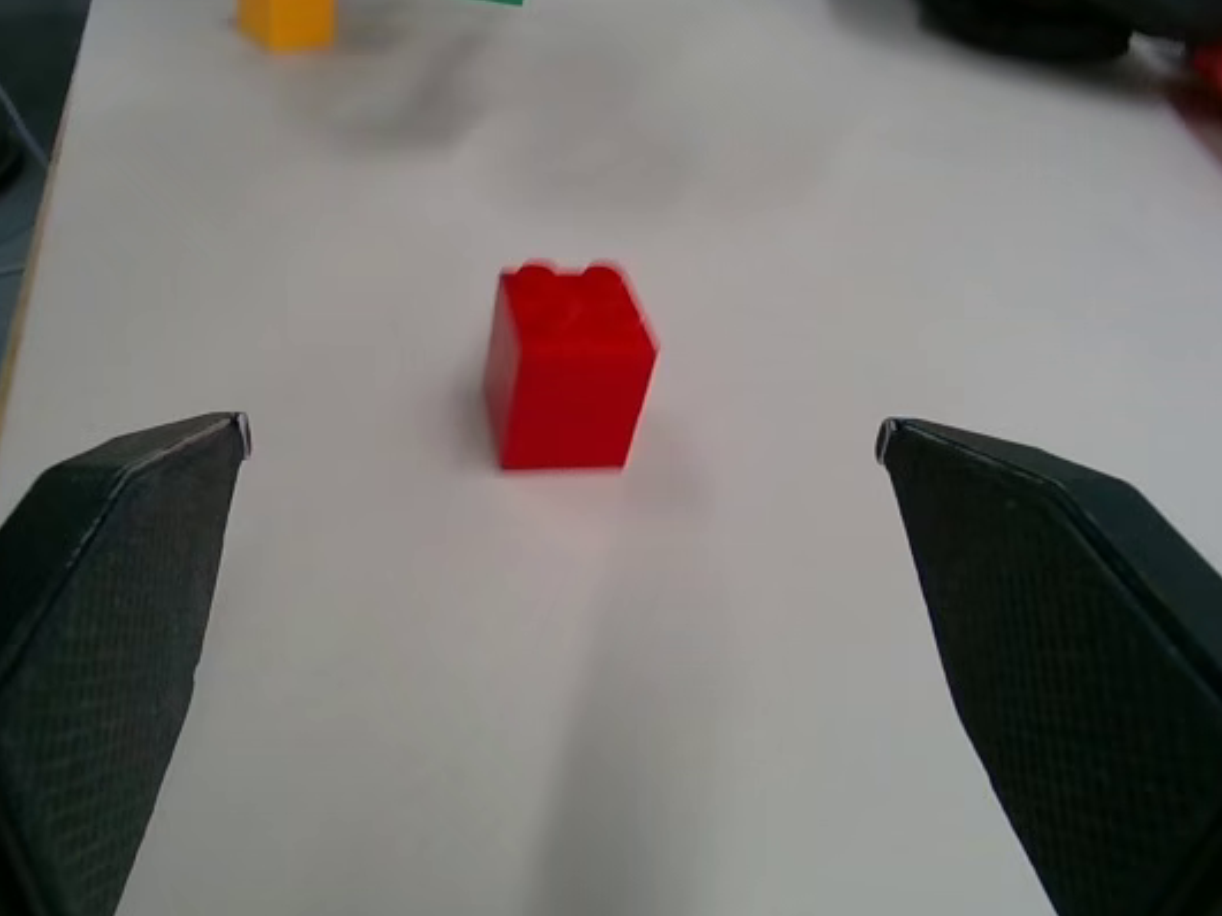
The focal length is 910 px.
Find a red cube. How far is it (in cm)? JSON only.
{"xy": [571, 357], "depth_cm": 19.5}
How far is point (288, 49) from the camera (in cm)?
38.4
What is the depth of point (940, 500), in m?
0.089
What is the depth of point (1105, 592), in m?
0.065
